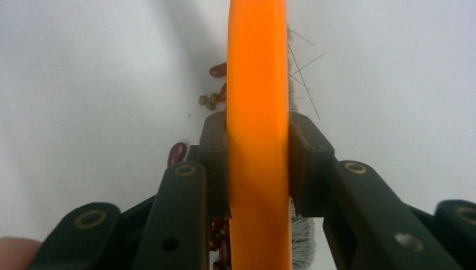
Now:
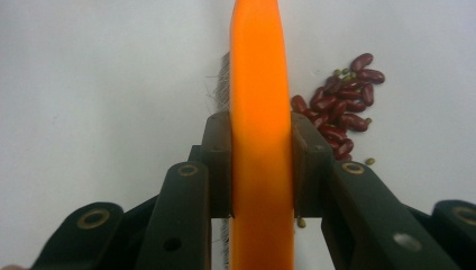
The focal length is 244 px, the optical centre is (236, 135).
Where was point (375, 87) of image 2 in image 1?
hidden
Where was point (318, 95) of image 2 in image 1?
hidden
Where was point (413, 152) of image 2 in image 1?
hidden
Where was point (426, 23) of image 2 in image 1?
[367, 85]
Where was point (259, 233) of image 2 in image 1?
moved
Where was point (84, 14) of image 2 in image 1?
out of view
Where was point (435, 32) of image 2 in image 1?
[374, 95]
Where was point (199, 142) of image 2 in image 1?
hidden
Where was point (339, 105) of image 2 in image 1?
hidden
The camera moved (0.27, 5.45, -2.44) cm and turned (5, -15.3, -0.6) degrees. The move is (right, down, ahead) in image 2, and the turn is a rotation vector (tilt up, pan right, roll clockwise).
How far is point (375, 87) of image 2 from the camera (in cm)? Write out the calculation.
Same point in image 1: hidden, so can't triangulate
Estimated depth ≈ 15.1 cm
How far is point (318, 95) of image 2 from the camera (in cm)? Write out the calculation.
Same point in image 1: hidden, so can't triangulate
Estimated depth ≈ 15.3 cm
